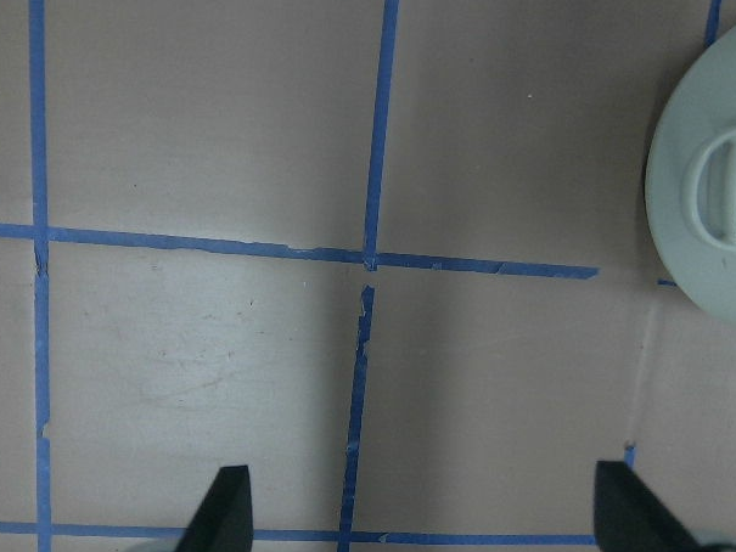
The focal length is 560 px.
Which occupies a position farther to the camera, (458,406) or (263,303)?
(458,406)

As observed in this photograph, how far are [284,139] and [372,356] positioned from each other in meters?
0.18

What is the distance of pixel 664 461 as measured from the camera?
1.600 ft

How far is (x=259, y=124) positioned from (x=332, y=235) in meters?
0.10

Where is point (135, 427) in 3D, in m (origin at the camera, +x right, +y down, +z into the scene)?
(-0.181, 0.118, 0.443)

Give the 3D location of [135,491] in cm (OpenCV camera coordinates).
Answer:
(-18.6, 17.3, 45.3)

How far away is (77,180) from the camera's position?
0.41 meters

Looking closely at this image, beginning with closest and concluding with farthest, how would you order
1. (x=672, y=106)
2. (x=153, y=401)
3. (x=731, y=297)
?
(x=731, y=297) → (x=672, y=106) → (x=153, y=401)

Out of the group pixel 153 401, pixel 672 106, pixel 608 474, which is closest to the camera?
pixel 608 474

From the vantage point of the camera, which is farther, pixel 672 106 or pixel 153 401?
pixel 153 401

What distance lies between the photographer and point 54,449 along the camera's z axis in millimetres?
441

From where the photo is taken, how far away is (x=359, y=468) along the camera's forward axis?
46.5cm

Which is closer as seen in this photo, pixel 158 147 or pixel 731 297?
pixel 731 297

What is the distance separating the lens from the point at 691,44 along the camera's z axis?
42.1cm

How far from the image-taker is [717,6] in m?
0.42

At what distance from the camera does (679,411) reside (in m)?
0.48

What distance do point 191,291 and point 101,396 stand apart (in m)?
0.11

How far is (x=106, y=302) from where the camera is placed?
42.3 centimetres

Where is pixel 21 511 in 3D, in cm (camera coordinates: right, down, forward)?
(-27.5, 18.7, 44.9)

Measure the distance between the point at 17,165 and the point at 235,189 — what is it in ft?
0.50

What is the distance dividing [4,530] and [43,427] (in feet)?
0.31

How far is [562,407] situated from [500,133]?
231mm

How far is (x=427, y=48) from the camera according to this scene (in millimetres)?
407
